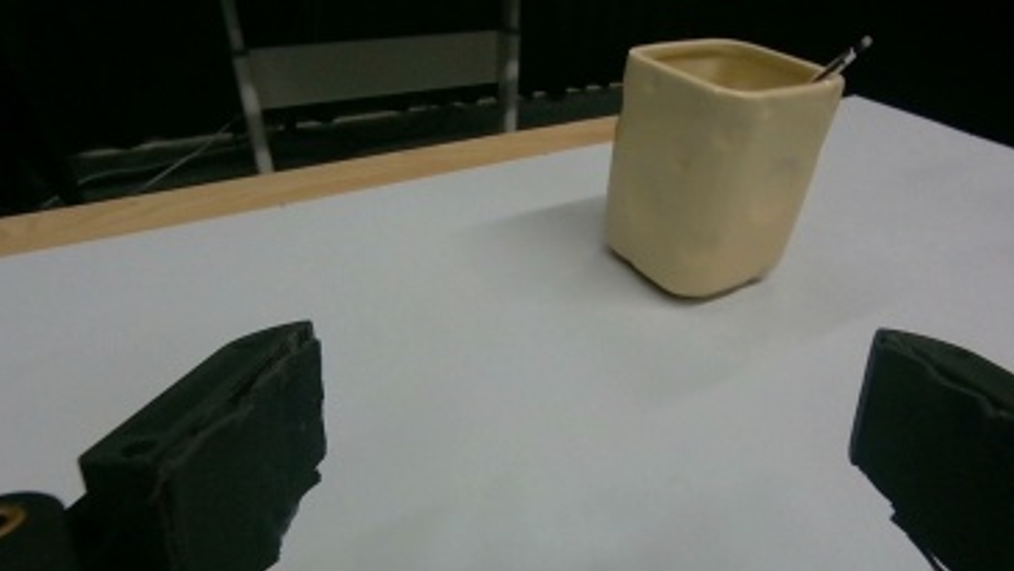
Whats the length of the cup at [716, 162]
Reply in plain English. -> Roughly 0.142 meters.
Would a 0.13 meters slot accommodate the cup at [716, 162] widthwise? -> yes
